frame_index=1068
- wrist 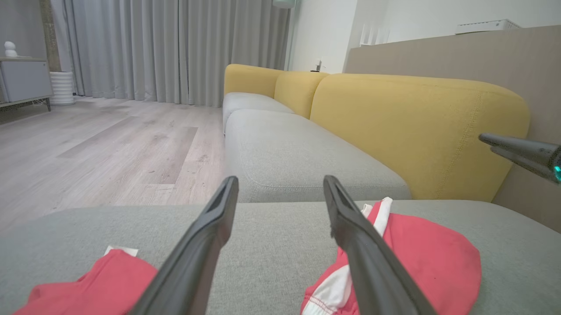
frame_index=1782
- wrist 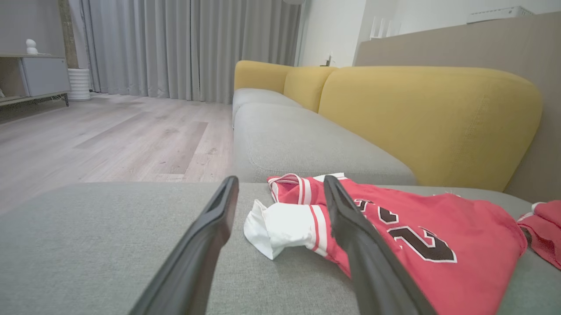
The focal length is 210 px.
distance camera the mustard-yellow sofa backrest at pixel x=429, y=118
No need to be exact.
70 centimetres.
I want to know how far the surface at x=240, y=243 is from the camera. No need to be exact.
25 centimetres.
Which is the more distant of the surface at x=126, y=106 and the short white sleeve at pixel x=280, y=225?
The surface at x=126, y=106.
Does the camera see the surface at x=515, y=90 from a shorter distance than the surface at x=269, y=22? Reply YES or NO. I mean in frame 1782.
YES.
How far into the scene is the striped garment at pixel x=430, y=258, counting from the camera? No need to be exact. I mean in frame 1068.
25 centimetres.
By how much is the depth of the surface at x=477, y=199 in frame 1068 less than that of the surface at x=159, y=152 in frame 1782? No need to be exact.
67 centimetres.
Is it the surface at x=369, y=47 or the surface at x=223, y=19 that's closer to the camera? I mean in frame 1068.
The surface at x=369, y=47.
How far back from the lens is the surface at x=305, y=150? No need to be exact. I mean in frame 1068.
75 centimetres.
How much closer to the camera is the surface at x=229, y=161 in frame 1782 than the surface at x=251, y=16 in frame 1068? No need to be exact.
167 centimetres.
